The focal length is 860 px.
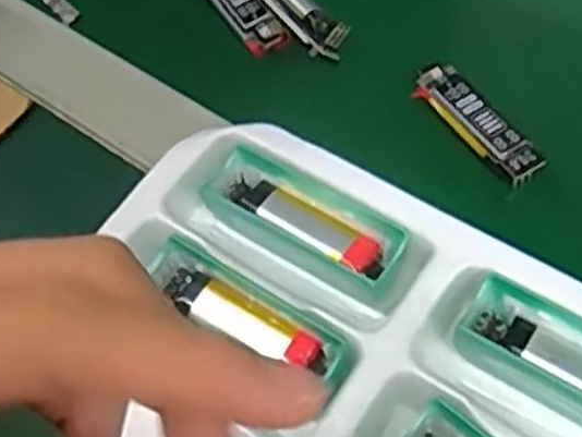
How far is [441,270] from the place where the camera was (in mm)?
317

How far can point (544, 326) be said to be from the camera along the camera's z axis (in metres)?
0.306

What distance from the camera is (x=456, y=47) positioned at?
3.524ft

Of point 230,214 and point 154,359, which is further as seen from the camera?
point 230,214

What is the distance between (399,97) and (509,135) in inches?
29.61

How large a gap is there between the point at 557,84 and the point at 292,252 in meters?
0.868

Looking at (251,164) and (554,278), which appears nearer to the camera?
(554,278)

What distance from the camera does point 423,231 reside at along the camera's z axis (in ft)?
1.072

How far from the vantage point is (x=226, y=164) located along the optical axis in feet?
1.136

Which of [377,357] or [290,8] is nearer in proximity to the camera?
[377,357]

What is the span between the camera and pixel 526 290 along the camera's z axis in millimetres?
309

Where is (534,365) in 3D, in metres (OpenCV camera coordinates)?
(0.083, 0.050, 0.300)

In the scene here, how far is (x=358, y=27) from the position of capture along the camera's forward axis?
3.374 ft

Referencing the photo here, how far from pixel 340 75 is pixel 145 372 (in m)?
0.953

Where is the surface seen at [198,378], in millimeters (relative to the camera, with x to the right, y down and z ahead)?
(-15, 25, 137)

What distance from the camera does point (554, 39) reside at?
105.0 cm

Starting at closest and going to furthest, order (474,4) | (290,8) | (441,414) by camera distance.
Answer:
(441,414)
(290,8)
(474,4)

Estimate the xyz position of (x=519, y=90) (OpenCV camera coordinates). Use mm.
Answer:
(296, -165, 1119)

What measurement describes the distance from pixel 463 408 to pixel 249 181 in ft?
0.399

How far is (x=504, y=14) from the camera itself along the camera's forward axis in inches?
40.97

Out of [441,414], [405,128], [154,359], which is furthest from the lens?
[405,128]

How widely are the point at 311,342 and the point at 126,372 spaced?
17.7cm

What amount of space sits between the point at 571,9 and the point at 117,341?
985 millimetres
